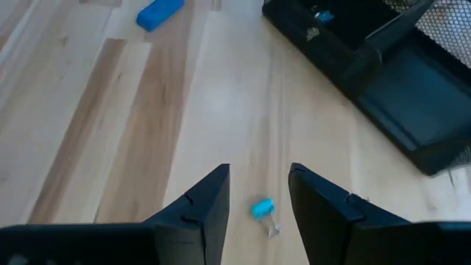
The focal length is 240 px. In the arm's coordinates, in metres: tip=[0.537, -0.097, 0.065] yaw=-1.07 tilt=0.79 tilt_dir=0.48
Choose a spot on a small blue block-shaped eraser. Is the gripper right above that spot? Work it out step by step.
Small blue block-shaped eraser: pixel (263, 208)
Spot straight below the gripper: (252, 198)
Offset right in the picture ≈ 0.007 m
Offset up in the picture ≈ -0.008 m
Picture right, in the arm's axes = (cos(yaw), sin(yaw)) = (cos(-1.07), sin(-1.07)) = (0.480, -0.877)
Picture up, in the arm's axes = (-sin(yaw), cos(yaw)) = (0.877, 0.480)
Move = offset right · picture right + offset up · picture up = 0.007 · (0.480, -0.877) + (-0.008) · (0.877, 0.480) = (-0.004, -0.010) m
New position = tip + move = (0.537, -0.097) + (-0.004, -0.010) = (0.533, -0.107) m
Distance to move = √((-0.004)² + (-0.010)²) = 0.011 m
Lined up (within 0.02 m)? 0.011 < 0.02, so yes
